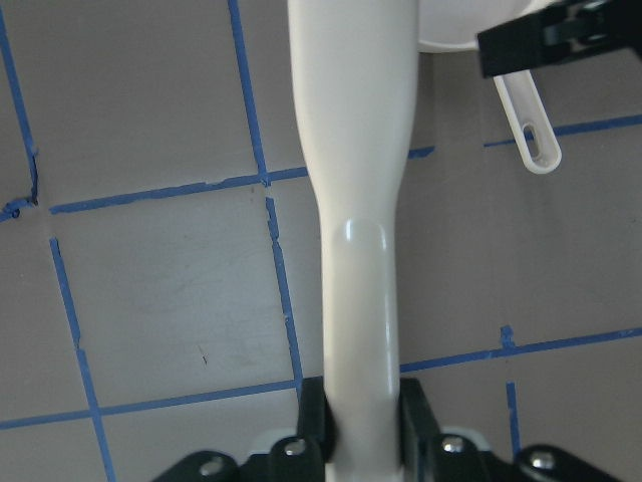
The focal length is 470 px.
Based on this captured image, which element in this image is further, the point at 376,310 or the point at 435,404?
the point at 435,404

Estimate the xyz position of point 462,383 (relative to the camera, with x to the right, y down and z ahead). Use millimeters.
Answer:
(160, 162, 536)

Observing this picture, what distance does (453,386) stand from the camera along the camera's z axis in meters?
0.537

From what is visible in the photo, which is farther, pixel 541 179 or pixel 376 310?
pixel 541 179

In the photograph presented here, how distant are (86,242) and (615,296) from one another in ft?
1.932

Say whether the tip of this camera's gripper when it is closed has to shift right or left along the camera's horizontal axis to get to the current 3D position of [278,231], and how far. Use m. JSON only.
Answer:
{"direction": "left", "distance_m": 0.062}

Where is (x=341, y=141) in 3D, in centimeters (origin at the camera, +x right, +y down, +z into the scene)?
(0.5, -3.0, 13.7)

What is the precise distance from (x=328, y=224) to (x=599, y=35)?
0.169 m

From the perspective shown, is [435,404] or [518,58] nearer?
[518,58]

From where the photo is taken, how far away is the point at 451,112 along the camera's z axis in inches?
19.22

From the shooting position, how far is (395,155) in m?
0.140

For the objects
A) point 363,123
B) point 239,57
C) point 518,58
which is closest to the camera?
point 363,123

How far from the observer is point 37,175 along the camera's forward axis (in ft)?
1.628

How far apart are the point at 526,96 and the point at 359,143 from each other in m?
0.338

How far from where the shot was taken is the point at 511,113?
0.410 metres

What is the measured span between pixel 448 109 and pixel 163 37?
0.304 metres

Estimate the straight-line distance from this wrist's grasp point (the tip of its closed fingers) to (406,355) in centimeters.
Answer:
38.6

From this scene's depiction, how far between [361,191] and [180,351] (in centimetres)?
45.0

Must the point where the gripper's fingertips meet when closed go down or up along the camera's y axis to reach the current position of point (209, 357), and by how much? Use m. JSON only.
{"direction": "down", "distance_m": 0.074}

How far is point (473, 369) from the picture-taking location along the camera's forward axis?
533mm

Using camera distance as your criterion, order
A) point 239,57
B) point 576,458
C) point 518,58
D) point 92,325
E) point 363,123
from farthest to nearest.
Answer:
point 92,325 → point 239,57 → point 518,58 → point 363,123 → point 576,458

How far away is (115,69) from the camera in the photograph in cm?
48.0

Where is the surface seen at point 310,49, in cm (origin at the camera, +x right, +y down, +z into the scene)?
(-0.4, -5.6, 13.6)

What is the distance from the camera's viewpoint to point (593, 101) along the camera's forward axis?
48.7 cm

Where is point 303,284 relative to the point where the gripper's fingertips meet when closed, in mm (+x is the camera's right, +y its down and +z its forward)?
(-35, -11, 357)

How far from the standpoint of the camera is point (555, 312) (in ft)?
1.716

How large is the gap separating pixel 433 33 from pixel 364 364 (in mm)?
431
